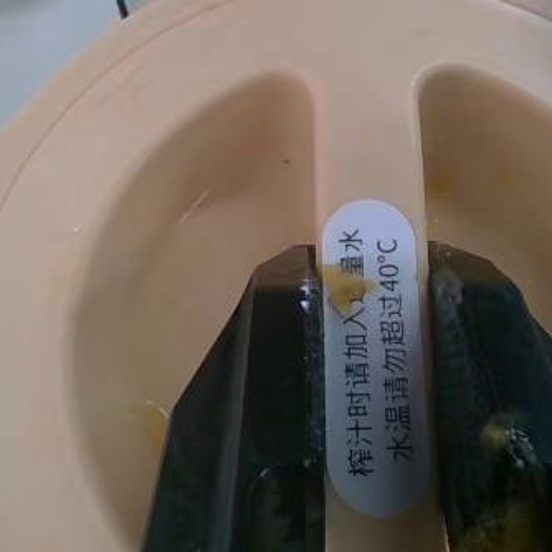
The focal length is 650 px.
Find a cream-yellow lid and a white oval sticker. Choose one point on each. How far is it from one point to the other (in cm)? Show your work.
Cream-yellow lid: pixel (25, 309), depth ≈ 9.2 cm
White oval sticker: pixel (372, 352), depth ≈ 7.9 cm
Gap in the image plane ≈ 4.8 cm
Depth gap = 9.2 - 7.9 = 1.3 cm
Straight-line distance = √(gap in the image plane² + depth gap²) = √(4.8² + 1.3²) = 5.0 cm
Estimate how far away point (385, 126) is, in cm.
10.0
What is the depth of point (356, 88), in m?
0.103
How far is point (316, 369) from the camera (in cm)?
6.8
